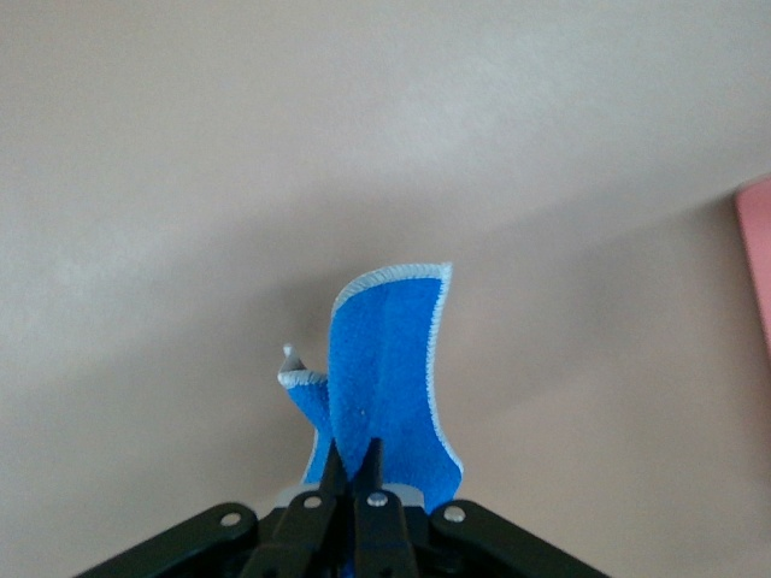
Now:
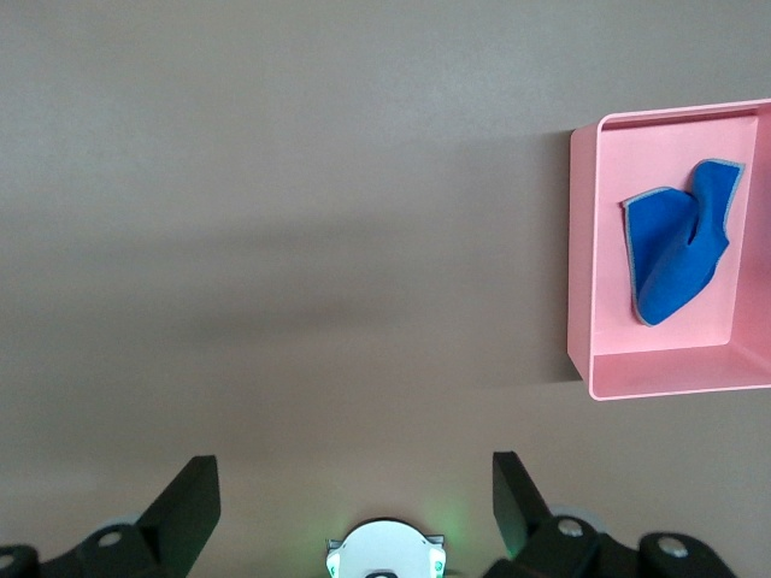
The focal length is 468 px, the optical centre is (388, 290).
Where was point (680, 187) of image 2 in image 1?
out of view
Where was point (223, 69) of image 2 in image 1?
[200, 272]
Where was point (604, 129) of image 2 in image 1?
out of view
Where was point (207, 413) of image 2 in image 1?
out of view
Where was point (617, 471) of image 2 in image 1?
out of view
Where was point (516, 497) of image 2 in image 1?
on the gripper
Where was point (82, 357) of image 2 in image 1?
out of view
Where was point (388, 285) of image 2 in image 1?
[510, 485]
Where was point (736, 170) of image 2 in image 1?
out of view
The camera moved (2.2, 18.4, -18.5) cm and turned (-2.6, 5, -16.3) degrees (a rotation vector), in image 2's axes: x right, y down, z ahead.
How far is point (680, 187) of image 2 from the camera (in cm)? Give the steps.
Same point in image 1: out of view, so can't triangulate
Estimated depth ≈ 58.4 cm
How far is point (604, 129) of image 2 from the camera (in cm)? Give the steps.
Same point in image 1: out of view, so can't triangulate
Estimated depth ≈ 56.4 cm
